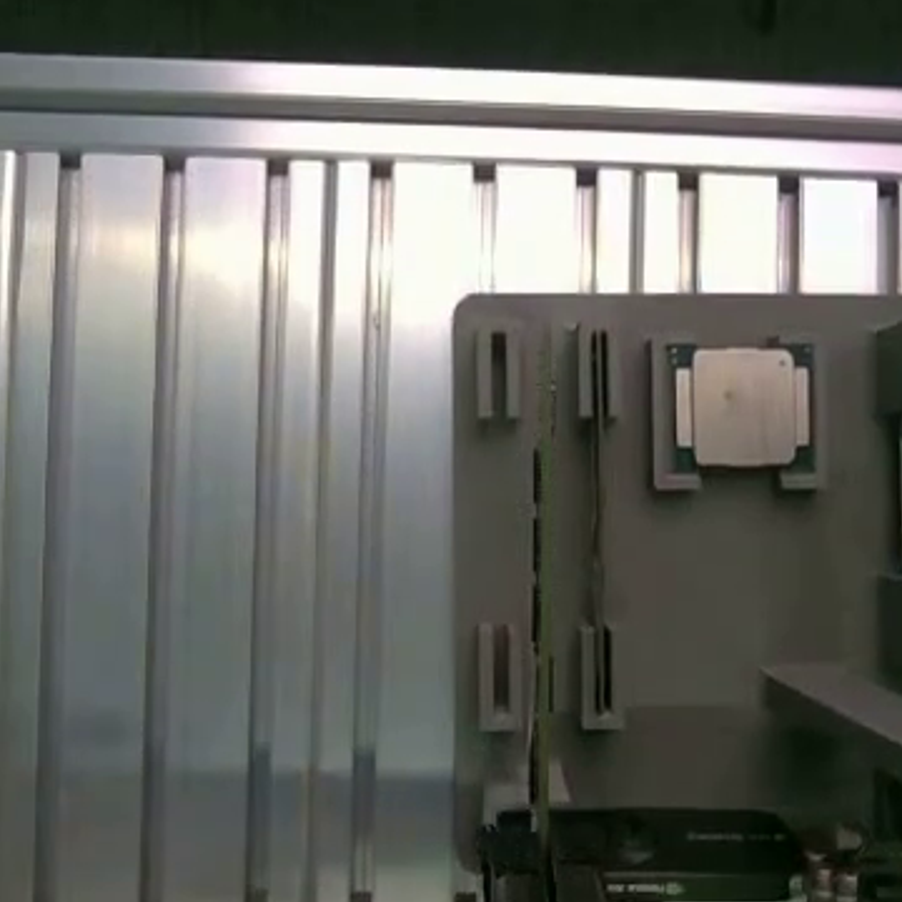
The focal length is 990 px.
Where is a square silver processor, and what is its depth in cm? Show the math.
Pixel: (742, 387)
Opposite edges: (749, 349), (749, 467)
Size in pixels = 467 - 349 = 118 px
Physical size: about 4.3 cm
Distance = focal length * physical size / size in pixels = 990 * 4.3 / 118 = 36.1 cm
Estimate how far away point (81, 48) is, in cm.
122.7
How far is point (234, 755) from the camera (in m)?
0.371
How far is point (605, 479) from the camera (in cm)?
36.9
